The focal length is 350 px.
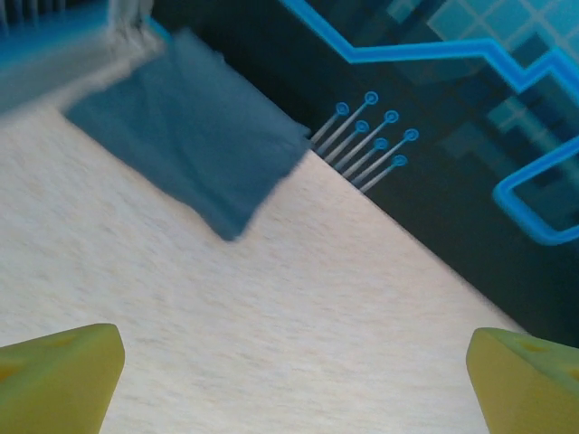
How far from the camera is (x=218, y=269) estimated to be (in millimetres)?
368

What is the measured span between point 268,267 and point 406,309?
8.83 inches

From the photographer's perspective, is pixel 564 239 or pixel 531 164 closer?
pixel 531 164

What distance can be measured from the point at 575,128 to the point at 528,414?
44.3cm

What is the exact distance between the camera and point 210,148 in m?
0.407

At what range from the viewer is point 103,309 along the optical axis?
0.294 meters

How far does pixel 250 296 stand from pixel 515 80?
37.4cm

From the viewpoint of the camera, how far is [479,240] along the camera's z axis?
528 millimetres

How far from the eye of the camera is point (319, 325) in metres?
0.405

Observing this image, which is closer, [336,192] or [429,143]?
[429,143]

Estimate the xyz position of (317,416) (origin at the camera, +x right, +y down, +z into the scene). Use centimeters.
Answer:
(2.8, 20.2, 35.3)

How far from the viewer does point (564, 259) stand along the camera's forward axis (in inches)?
19.44

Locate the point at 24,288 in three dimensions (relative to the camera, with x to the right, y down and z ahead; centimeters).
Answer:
(-20.6, 5.6, 27.1)

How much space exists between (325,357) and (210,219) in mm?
198

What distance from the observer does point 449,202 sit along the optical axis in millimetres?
509

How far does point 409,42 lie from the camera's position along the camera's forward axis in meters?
0.402

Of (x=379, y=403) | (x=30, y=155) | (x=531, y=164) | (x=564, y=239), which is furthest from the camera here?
(x=564, y=239)

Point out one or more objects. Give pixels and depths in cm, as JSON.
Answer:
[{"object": "t-shirt", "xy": [194, 136], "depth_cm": 40.3}]
